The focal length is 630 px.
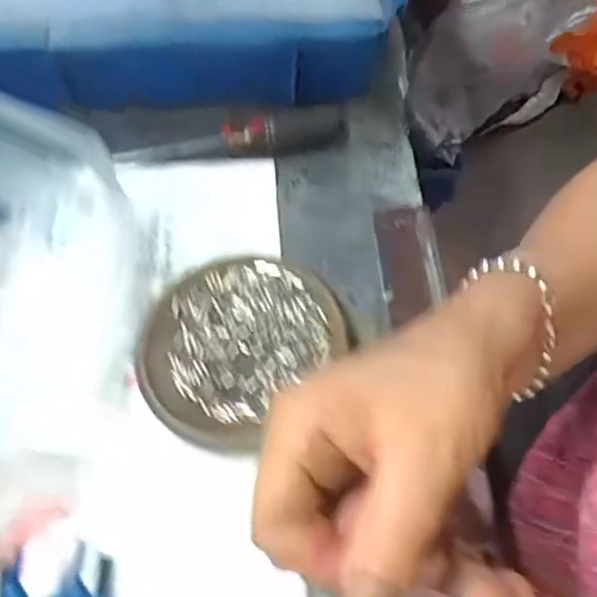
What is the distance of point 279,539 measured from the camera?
20.0 centimetres

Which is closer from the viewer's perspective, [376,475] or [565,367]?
[376,475]

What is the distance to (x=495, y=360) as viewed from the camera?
0.22 m

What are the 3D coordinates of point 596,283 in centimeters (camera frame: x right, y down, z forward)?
(15.1, -0.8, 32.3)

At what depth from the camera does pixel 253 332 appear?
0.36 m

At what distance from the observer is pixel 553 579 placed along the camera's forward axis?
15.07 inches

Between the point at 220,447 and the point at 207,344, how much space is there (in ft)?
0.20

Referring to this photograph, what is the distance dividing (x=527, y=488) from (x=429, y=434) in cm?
24.8

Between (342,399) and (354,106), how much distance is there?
27.4 cm

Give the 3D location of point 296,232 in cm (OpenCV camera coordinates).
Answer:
(-0.1, -4.1, 39.4)

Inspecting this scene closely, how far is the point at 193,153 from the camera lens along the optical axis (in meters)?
0.41

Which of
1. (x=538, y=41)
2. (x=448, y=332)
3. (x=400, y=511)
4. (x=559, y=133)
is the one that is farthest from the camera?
(x=559, y=133)

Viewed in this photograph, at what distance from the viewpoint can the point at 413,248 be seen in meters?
0.39

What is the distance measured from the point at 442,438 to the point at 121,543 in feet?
0.67

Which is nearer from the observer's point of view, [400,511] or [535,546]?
[400,511]

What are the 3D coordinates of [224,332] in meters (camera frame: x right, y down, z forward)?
(-0.042, 0.019, 0.361)

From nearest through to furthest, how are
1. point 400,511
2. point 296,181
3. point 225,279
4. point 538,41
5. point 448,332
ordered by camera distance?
point 400,511, point 448,332, point 225,279, point 296,181, point 538,41

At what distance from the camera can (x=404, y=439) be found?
0.20m

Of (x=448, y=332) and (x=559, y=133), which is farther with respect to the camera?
(x=559, y=133)

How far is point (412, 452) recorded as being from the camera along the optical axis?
19.7 centimetres

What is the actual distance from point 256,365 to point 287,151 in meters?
0.15

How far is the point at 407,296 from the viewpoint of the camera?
383mm

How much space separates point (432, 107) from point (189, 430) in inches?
33.42
